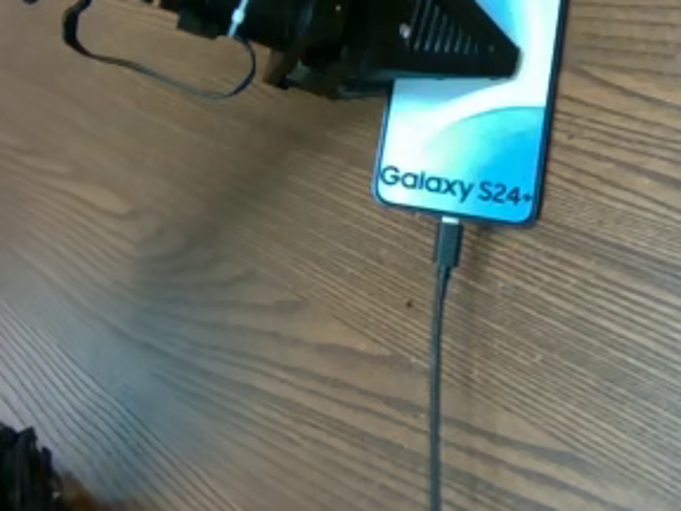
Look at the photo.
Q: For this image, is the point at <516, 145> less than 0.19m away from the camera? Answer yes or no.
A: no
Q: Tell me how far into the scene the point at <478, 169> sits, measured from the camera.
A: 0.357m
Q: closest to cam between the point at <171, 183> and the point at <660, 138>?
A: the point at <660, 138>
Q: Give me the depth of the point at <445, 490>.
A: 0.366m
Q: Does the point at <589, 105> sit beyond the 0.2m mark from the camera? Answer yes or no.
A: yes
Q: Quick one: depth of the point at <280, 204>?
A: 0.467m
